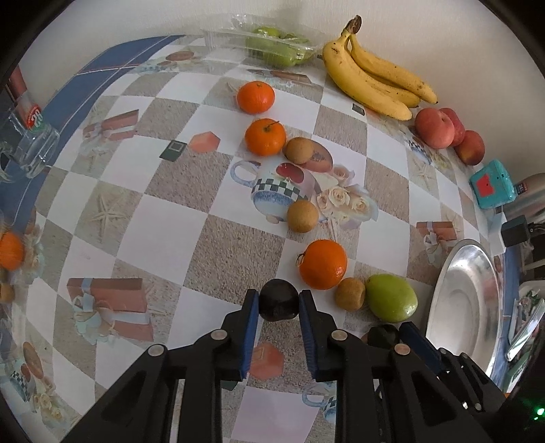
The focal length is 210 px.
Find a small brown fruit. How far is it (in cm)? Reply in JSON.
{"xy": [351, 289], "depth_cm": 14.8}
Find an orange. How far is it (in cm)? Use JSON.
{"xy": [322, 265], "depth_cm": 13.7}
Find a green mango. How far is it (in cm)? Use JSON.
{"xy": [392, 300], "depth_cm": 14.0}
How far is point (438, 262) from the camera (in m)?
0.197
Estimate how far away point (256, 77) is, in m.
0.216
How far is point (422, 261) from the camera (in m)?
0.192
